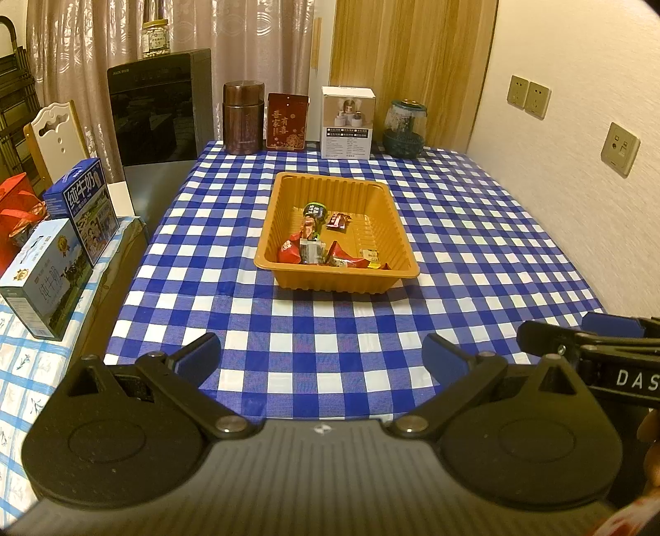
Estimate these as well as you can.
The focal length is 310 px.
Of the blue-and-white checked table near 474,248 and the white box near 347,123, which has the smaller depth?
the blue-and-white checked table

Of the orange plastic tray near 396,223 and the spot at 100,122, which has the smaller depth?
the orange plastic tray near 396,223

Of the red box near 288,121 and the spot at 283,338, which has the smaller depth?
the spot at 283,338

Of the spot at 512,262 and the brown canister near 243,118, which has the smaller depth?
the spot at 512,262

Of the black appliance near 161,107 and the spot at 274,248, which has the smaller depth?
the spot at 274,248

